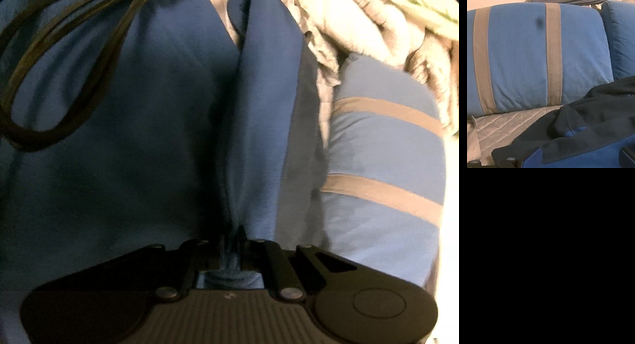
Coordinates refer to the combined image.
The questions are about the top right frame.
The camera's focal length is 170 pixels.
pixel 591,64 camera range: 47.1 centimeters.
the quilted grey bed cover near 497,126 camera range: 43.8 centimeters.
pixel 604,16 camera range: 52.0 centimeters.
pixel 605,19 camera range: 51.6 centimeters.
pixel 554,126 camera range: 36.5 centimeters.
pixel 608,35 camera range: 51.0 centimeters.
